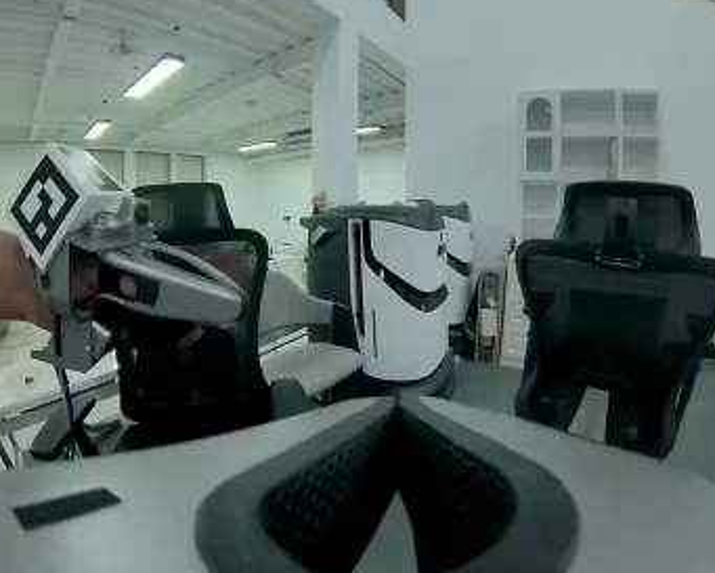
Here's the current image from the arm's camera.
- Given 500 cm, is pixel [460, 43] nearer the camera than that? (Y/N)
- Y
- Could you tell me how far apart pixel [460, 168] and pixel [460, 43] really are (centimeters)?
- 106 cm
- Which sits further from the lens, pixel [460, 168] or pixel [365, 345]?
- pixel [460, 168]
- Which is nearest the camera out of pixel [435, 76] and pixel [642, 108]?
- pixel [642, 108]
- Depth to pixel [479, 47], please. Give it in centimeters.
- 193 cm
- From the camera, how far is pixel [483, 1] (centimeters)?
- 179 cm
